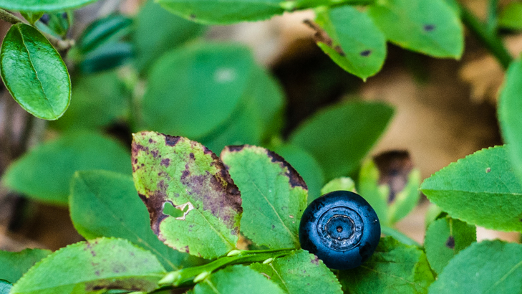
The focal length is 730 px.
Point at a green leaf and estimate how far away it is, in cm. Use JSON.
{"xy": [501, 196], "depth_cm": 7.0}
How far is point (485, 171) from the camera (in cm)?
7.0
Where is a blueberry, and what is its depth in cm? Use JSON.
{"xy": [340, 229], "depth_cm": 7.2}
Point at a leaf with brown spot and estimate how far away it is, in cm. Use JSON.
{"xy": [88, 274], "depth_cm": 6.5}
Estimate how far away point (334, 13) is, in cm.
8.9
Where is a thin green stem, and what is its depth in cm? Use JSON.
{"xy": [218, 264], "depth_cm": 6.9}
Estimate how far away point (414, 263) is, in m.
0.073
